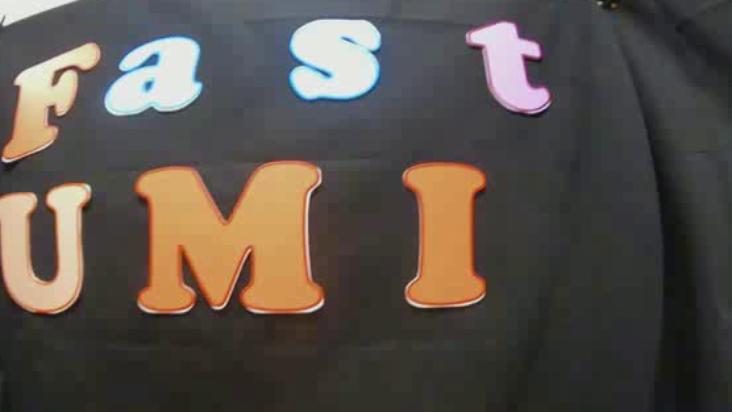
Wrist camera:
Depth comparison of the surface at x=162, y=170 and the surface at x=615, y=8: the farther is the surface at x=615, y=8.
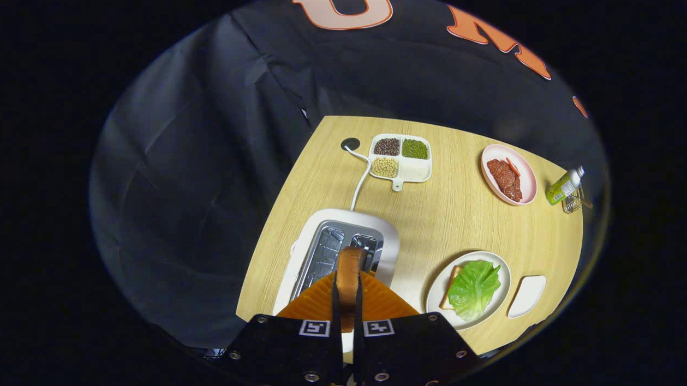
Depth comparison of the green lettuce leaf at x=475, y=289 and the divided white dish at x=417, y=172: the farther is the divided white dish.
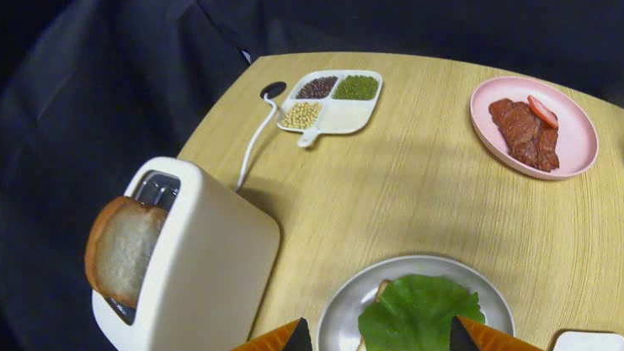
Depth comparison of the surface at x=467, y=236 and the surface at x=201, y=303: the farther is the surface at x=467, y=236.
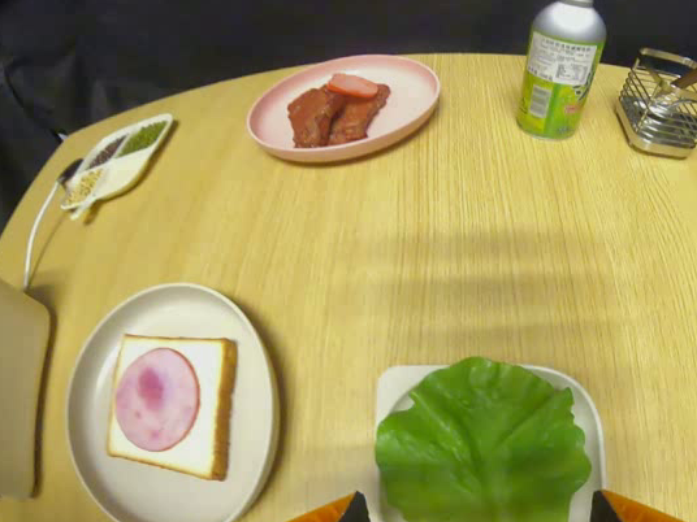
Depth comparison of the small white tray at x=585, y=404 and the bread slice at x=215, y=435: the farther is the bread slice.
